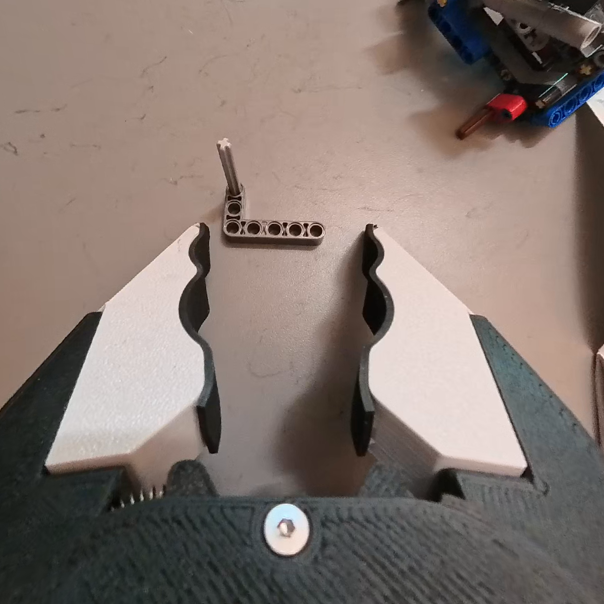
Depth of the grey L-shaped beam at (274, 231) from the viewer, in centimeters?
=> About 15.2 cm from the camera.
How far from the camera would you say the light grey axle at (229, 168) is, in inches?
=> The light grey axle at (229, 168) sits about 5.1 in away.
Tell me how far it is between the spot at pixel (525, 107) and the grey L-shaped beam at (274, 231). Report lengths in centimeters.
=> It's about 11.5 cm.
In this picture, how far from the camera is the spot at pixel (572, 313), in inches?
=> Estimated at 6.0 in.
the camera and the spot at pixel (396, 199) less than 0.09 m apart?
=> Nope
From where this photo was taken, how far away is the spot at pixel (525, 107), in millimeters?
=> Roughly 154 mm.
